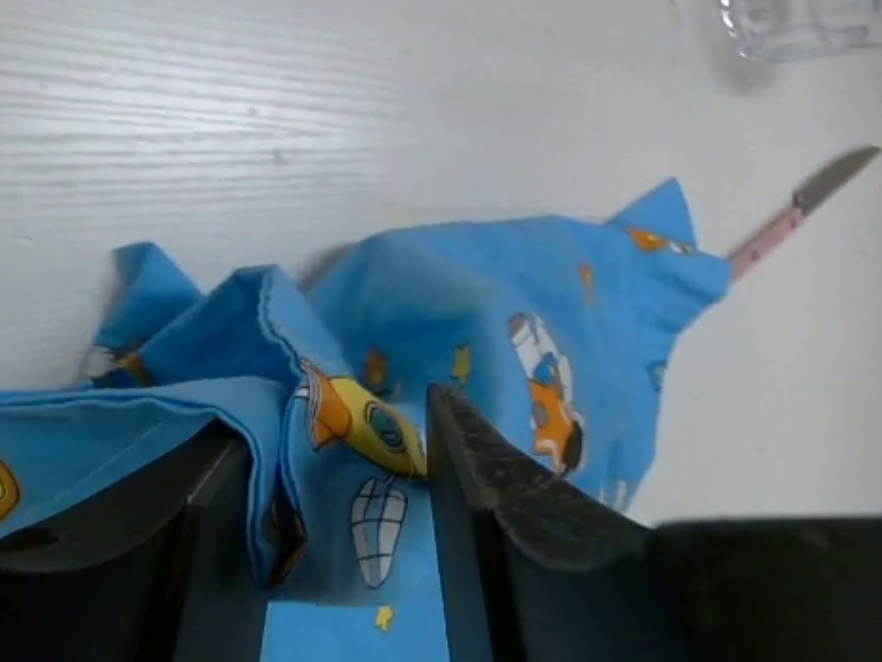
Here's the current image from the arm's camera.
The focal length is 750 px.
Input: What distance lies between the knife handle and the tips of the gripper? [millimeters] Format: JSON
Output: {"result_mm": 410}
